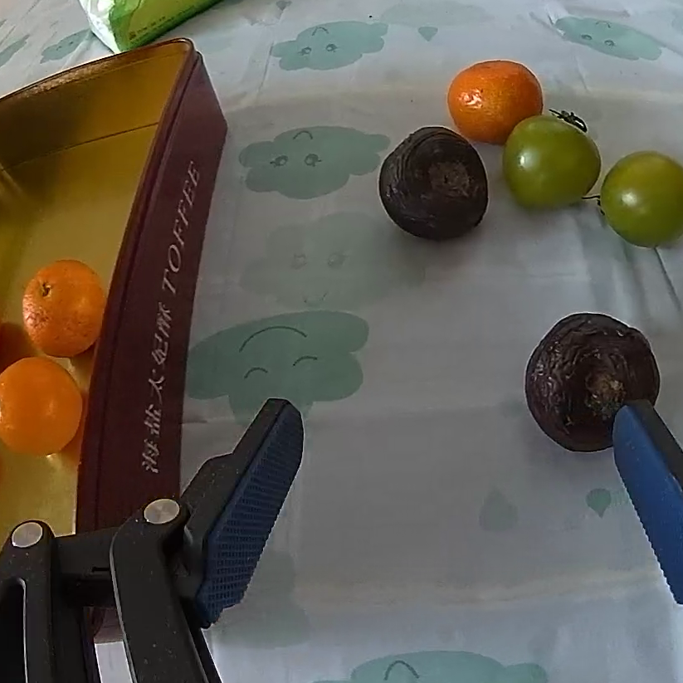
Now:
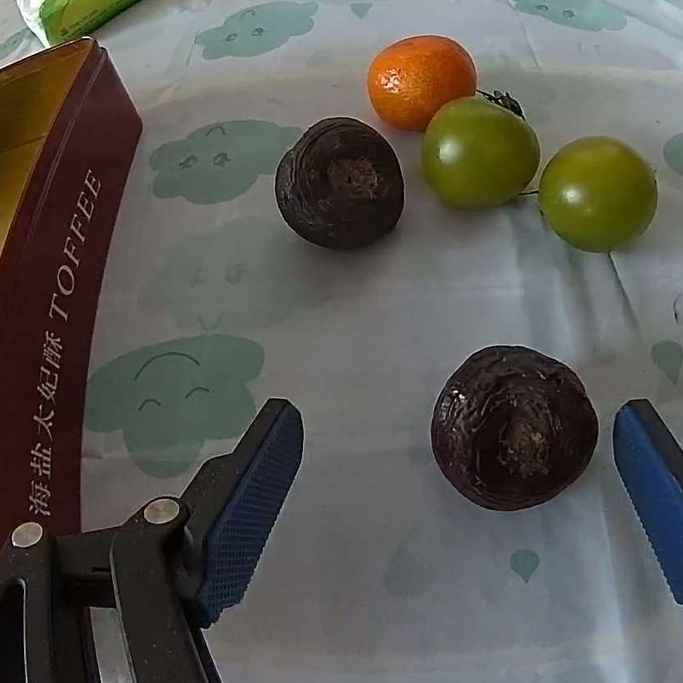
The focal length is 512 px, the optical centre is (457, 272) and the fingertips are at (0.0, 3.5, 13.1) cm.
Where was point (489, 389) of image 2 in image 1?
[579, 344]
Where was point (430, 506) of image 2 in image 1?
[519, 453]
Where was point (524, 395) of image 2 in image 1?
[605, 349]
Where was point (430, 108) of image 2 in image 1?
[508, 123]
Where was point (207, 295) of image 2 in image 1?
[308, 277]
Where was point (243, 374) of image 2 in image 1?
[349, 345]
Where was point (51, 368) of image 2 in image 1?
[162, 336]
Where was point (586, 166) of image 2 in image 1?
[640, 175]
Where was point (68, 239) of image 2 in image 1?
[176, 222]
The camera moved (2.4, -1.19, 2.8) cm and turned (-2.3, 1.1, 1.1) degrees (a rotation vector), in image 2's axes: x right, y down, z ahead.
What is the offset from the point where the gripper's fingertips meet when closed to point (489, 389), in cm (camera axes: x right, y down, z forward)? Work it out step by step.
Match in image 1: (579, 344)
Lens distortion: small
With the camera's turn undone = (579, 344) rotated by (2.3, -1.1, -1.1) degrees = (569, 321)
Disparity in x = 569 − 489 = 80 px
Pixels from centre = 569 − 457 = 112 px
Depth = (focal length × move right − pixels from centre × move ahead) / disparity = (512 × 2.4 − 112 × 2.8) / 80 = (1228.8 − 313.6) / 80 = 915.2 / 80 = 11.4 cm
Right of the camera = (x − centre x) × depth / focal length = (489 − 457) × 11.4 / 512 = 0.7 cm
Down from the camera = (y − centre y) × depth / focal length = (389 − 272) × 11.4 / 512 = 2.6 cm
Offset = (right, down, depth) − fingertips = (0.7, 2.6, 11.4) − (0.0, 3.5, 13.1) = (0.7, -0.9, -1.7) cm
Between the fingers? maybe
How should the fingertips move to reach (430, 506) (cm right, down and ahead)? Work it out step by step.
Match in image 1: (519, 453)
Lens distortion: noticeable, but triangulation still works here
With the camera's turn undone = (519, 453) rotated by (2.3, -1.1, -1.1) degrees = (512, 429)
Disparity in x = 512 − 430 = 82 px
Pixels from centre = 512 − 457 = 55 px
Depth = (focal length × move right − pixels from centre × move ahead) / disparity = (512 × 2.4 − 55 × 2.8) / 82 = (1228.8 − 154) / 82 = 1074.8 / 82 = 13.1 cm
Right of the camera ≈ -0.8 cm
Down from the camera ≈ 6.5 cm
Offset = (right, down, depth) − fingertips = (-0.8, 6.5, 13.1) − (0.0, 3.5, 13.1) = (-0.8, 3.0, 0.0) cm
Between the fingers? no
